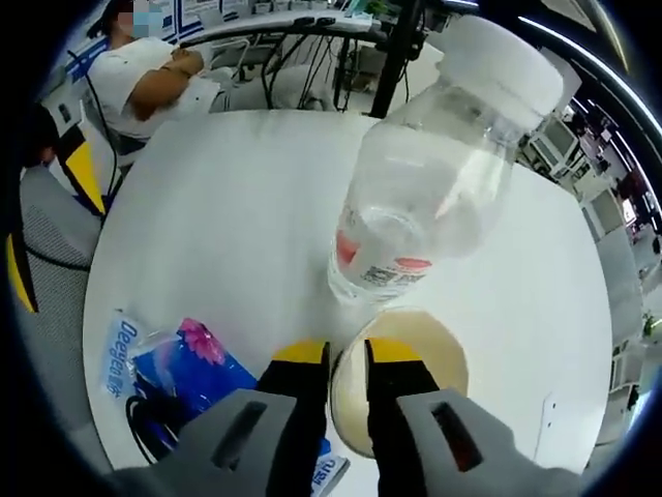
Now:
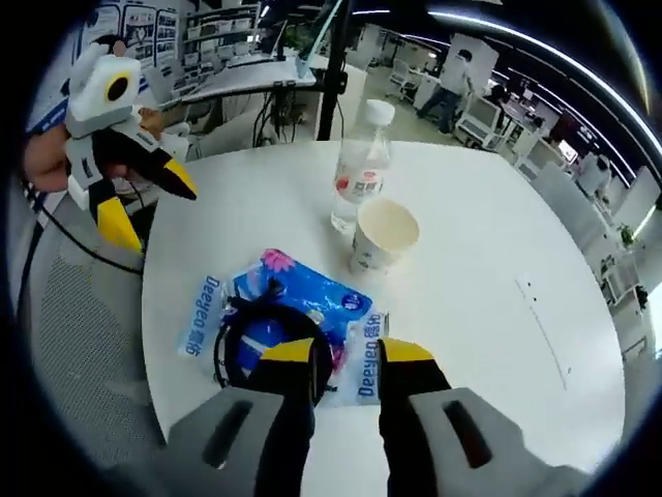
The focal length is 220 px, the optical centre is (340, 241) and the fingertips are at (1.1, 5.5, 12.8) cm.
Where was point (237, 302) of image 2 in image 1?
[140, 384]
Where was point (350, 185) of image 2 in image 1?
[359, 263]
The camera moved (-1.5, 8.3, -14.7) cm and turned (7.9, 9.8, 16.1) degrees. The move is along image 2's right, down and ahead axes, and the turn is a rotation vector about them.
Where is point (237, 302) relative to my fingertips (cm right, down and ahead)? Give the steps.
In image 1: (140, 384)
Lens distortion: too large to triangulate
Depth ≈ 18.6 cm
Right of the camera ≈ -9.8 cm
Down from the camera ≈ 5.8 cm
From the fingertips = (right, down, depth) − fingertips = (-9.8, 5.8, 18.6) − (1.1, 5.5, 12.8) = (-10.9, 0.3, 5.8) cm
Is that point where the fingertips would close? no
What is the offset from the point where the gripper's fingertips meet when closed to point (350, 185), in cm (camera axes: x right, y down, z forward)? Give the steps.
In image 1: (359, 263)
Lens distortion: small
Without the rotation = (359, 263) rotated by (-7.9, -9.8, -16.1) degrees = (332, 293)
Shift in y = 293 − 185 = 108 px
Pixels from centre = 293 − 241 = 52 px
Depth = (focal length × move down − pixels from centre × move ahead) / shift = (220 × 8.3 − 52 × (-14.7)) / 108 = (1826 − (-764.4)) / 108 = 2590.4 / 108 = 24.0 cm
Right of the camera ≈ 1.1 cm
Down from the camera ≈ -6.3 cm
From the fingertips = (right, down, depth) − fingertips = (1.1, -6.3, 24.0) − (1.1, 5.5, 12.8) = (0.0, -11.8, 11.2) cm
Is that point where the fingertips would close? no
